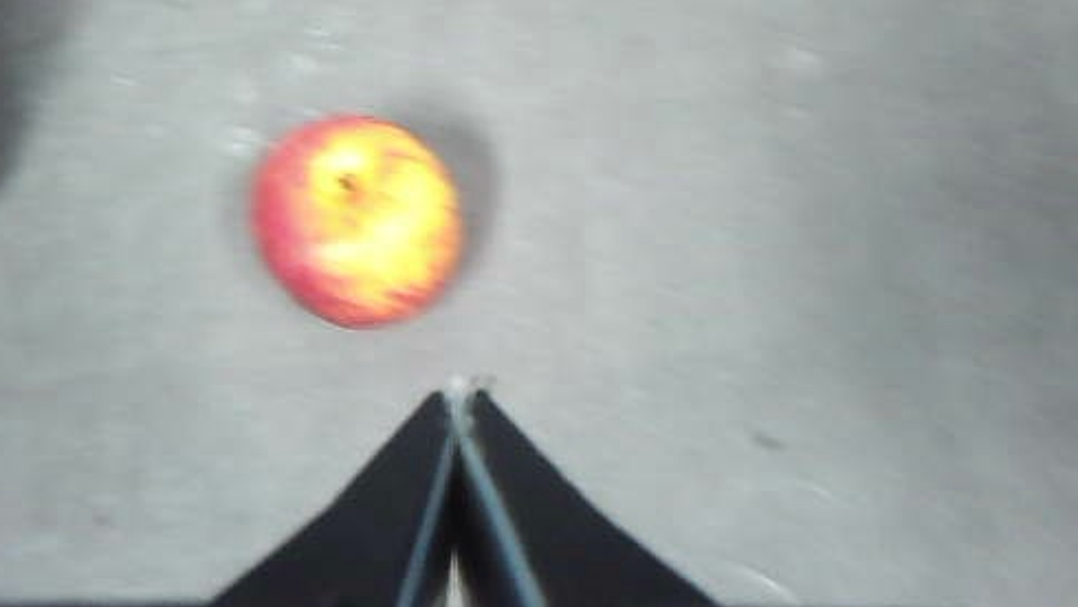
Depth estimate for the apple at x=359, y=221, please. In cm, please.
33.8
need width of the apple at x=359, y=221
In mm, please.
74
